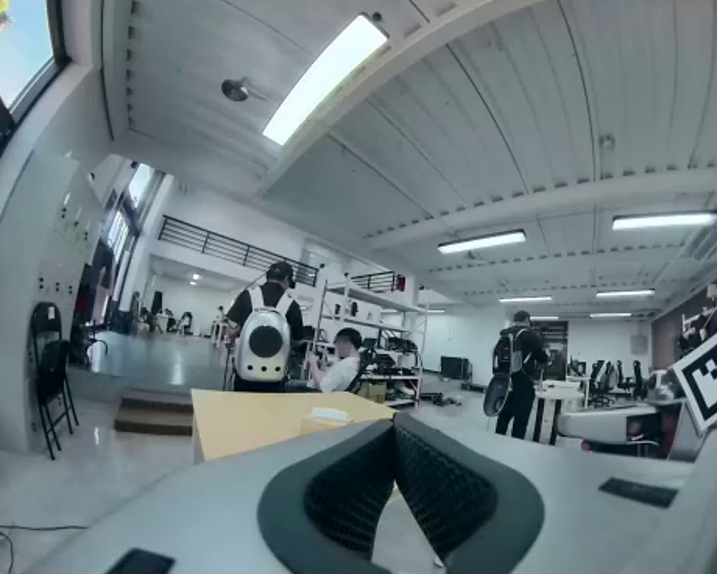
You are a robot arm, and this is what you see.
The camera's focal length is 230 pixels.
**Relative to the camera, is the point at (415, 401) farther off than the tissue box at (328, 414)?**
Yes

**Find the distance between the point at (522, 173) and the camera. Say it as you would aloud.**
Six feet

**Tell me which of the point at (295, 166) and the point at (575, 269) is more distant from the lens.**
The point at (575, 269)

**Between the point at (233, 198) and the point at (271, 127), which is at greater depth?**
The point at (233, 198)

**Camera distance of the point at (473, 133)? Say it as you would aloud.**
Five feet

